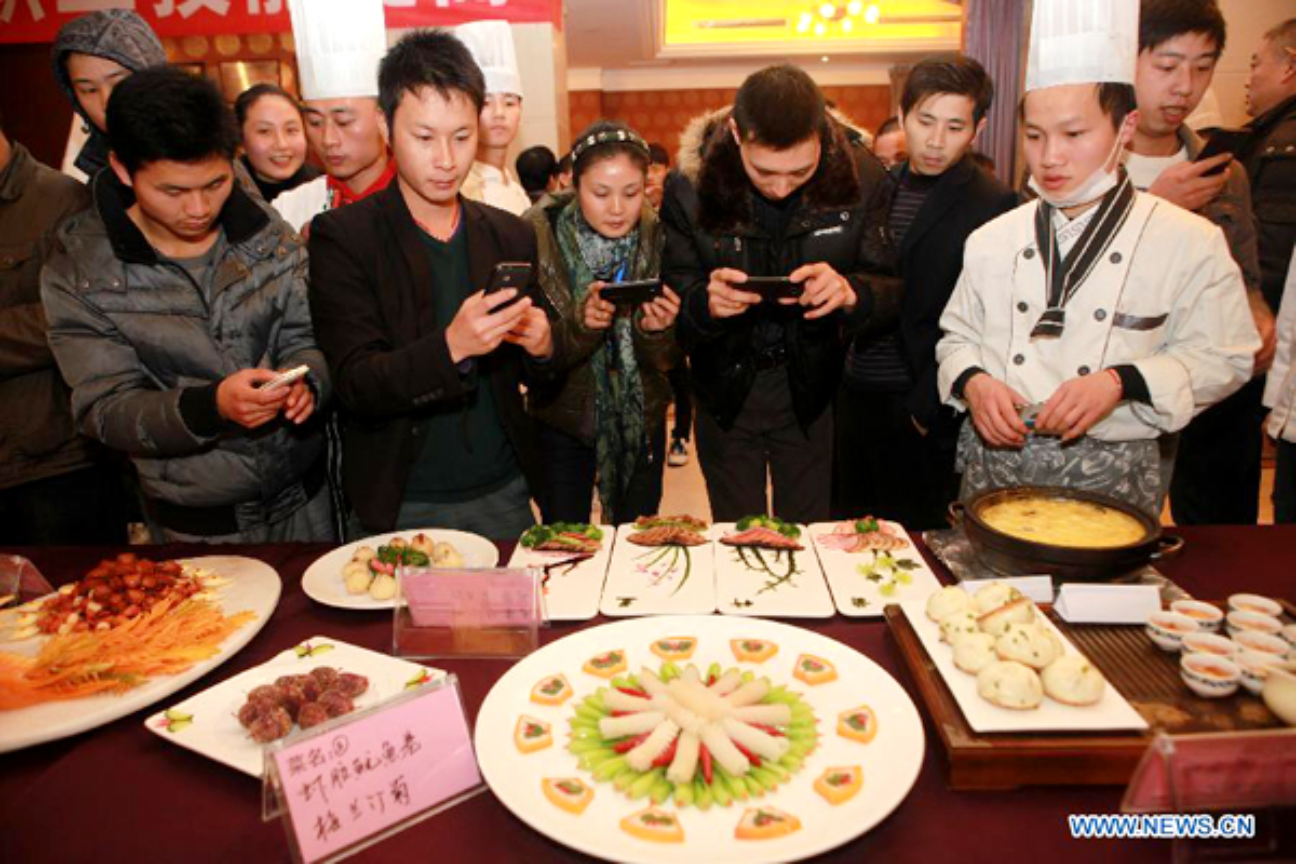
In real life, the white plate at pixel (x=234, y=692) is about 0.37 meters long.
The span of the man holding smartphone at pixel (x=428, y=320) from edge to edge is 0.43 meters.
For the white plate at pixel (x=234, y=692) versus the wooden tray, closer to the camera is the wooden tray.
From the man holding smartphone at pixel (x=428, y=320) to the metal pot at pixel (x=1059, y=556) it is 1.17 meters.
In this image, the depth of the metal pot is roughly 1.37 meters.
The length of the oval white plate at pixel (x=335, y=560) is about 0.30 meters.
